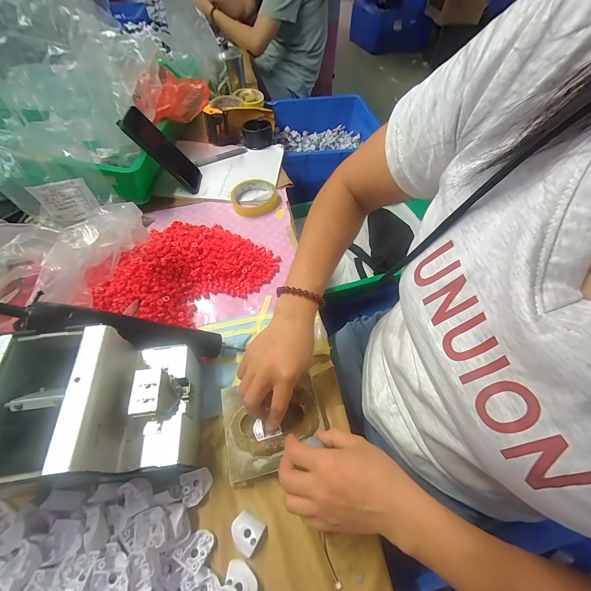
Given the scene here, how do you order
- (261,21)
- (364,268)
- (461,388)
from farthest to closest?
(261,21), (364,268), (461,388)

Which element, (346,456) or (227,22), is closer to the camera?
(346,456)

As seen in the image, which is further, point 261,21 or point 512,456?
point 261,21

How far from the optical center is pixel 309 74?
4.462ft

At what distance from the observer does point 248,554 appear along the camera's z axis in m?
0.28

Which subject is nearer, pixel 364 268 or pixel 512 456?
pixel 512 456

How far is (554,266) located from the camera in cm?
15.4

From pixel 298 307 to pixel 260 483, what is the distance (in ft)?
0.67

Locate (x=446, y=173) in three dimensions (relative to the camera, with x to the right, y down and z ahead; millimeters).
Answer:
(116, -94, 218)

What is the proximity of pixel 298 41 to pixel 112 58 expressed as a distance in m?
1.04

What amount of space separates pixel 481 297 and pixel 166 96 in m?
0.73

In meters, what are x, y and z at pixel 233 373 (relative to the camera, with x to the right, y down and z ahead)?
(-0.086, 0.109, 0.394)

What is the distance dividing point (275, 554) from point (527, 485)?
0.25m

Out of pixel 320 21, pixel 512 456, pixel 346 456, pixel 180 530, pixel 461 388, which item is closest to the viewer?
pixel 512 456

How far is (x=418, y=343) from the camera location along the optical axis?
0.780 feet

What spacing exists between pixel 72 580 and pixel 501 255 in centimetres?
43.3

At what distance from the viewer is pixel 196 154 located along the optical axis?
0.69 m

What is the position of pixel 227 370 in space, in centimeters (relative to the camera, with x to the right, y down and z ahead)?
(-9.5, 10.4, 39.5)

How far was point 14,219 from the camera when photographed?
1.660 feet

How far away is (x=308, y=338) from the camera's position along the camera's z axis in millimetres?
316

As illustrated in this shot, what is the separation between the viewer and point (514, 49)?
0.559ft

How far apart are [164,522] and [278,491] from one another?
11.7 cm

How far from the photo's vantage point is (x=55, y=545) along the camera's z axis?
10.51 inches
